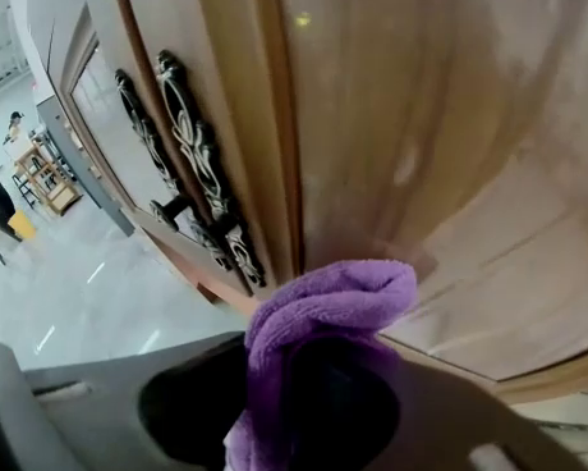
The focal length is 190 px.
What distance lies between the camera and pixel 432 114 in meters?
0.034

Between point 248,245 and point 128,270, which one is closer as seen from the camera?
point 248,245

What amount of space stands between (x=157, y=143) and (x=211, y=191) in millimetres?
39

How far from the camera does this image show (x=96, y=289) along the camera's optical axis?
0.629 m

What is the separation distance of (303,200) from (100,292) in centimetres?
109.0

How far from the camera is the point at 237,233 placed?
4.03 inches

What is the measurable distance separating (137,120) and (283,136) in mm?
79

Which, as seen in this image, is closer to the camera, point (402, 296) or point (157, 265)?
point (402, 296)

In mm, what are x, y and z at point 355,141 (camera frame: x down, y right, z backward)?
(-25, 17, -48)

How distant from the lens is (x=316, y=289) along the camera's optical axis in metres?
0.090

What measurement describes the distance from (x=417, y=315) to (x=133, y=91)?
7.85 inches

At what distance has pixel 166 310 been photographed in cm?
59.3

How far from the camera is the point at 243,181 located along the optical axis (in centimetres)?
7.6

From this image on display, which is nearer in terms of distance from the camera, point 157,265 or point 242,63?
point 242,63

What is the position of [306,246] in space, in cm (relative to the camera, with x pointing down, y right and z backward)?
(0.5, 0.6, -9.7)

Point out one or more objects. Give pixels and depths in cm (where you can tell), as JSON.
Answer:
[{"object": "purple cloth", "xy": [325, 306], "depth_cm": 7.9}, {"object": "dark ornate door handles", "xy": [191, 160]}]

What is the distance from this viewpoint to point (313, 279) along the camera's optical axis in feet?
0.303

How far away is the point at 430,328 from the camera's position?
9.9 centimetres
